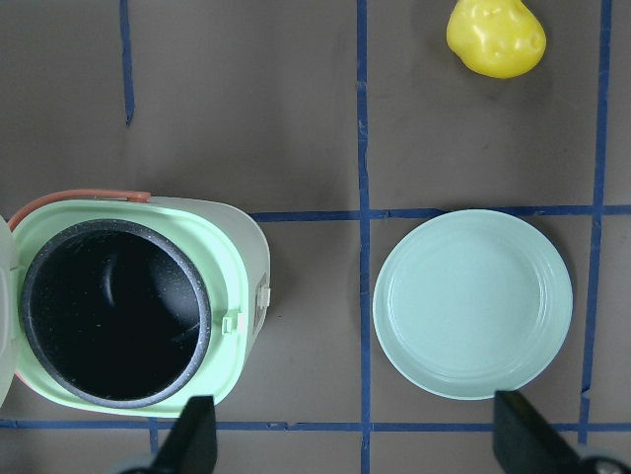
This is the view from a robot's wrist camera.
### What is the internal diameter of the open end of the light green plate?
188 millimetres

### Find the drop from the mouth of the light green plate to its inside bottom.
14 millimetres

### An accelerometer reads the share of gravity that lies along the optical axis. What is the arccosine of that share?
9°

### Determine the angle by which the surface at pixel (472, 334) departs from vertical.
89°

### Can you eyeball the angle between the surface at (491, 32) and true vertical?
78°

